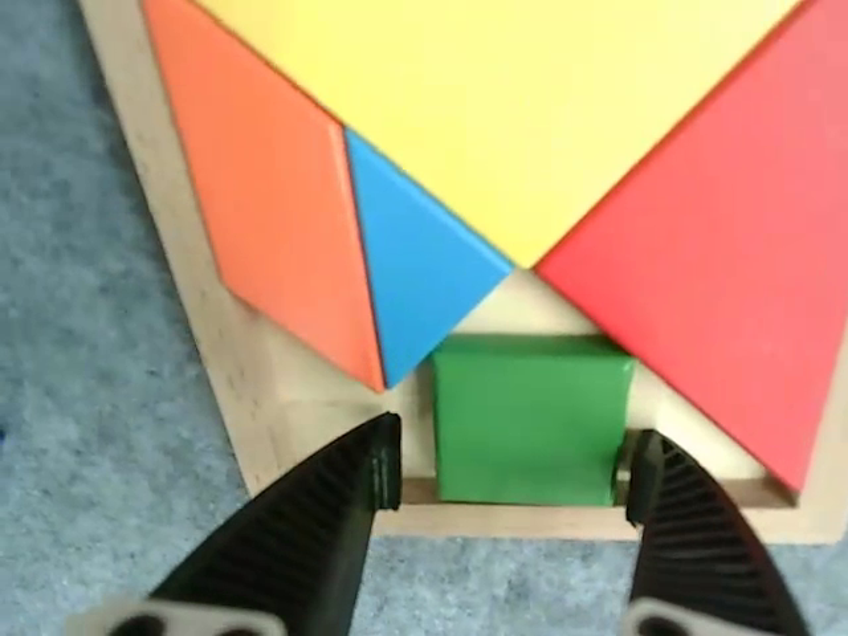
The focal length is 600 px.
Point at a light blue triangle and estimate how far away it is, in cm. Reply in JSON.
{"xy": [419, 264], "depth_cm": 9.5}
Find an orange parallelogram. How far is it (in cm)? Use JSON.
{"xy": [272, 211], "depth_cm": 9.4}
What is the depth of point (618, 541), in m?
0.130
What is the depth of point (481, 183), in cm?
8.8
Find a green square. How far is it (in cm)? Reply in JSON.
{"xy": [530, 416], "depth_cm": 10.7}
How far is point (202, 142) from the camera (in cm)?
9.0
